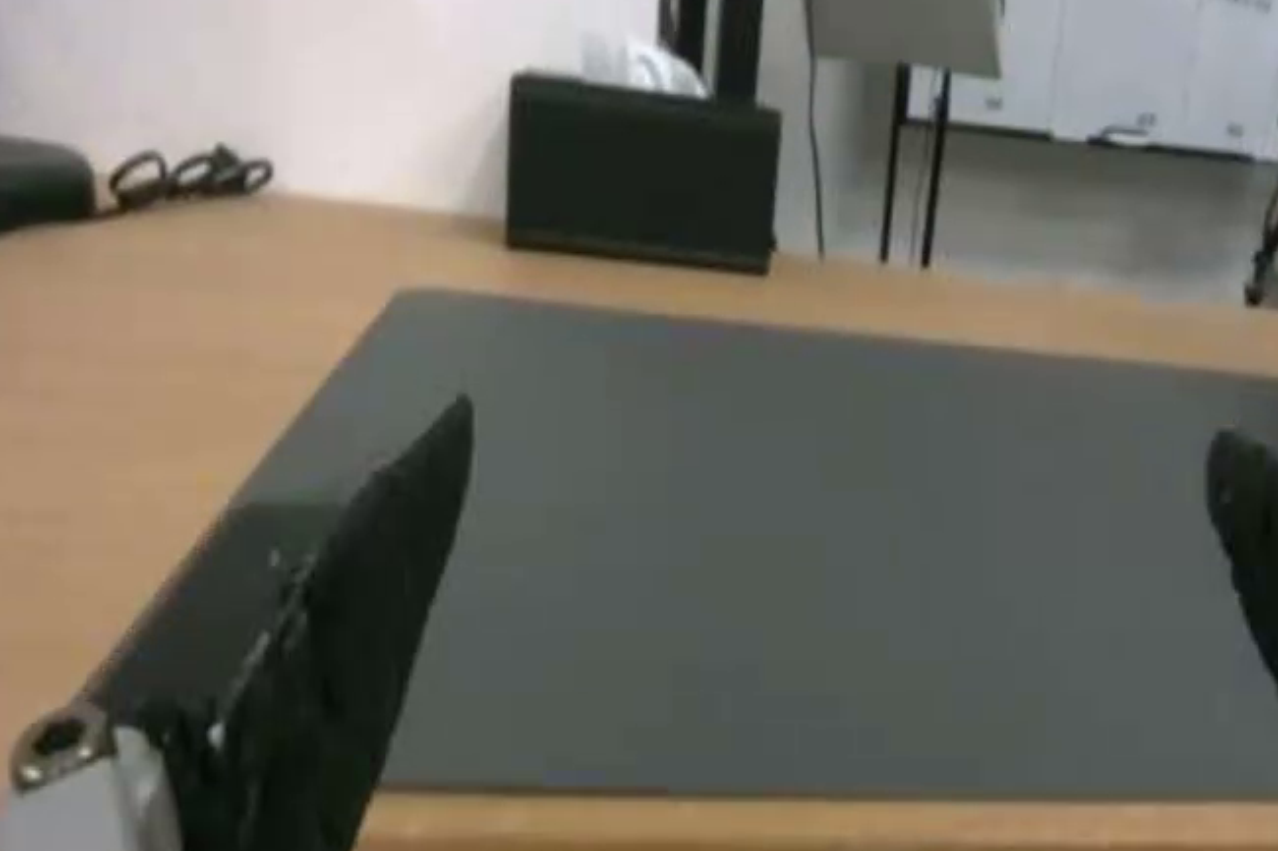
the black tissue box at (622, 173) observed depth (centimetres): 72.1
the black tissue box at (622, 173) longest dimension (centimetres): 19.9
